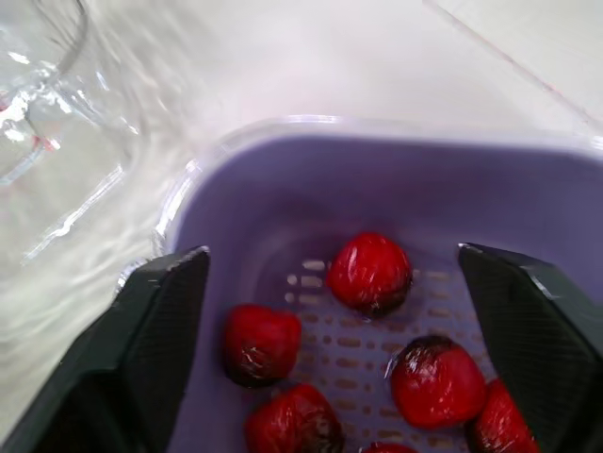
In three-dimensional space, how far apart are point (357, 296) and point (301, 196)? -> 4.3 centimeters.
How far from the camera would you say point (465, 167) is? -> 11.6 centimeters.
Is point (297, 184) nearer than 6 centimeters to the camera or not? -> No.
What depth would a depth sensor at the camera report for point (380, 389)? -> 14.0 centimeters.
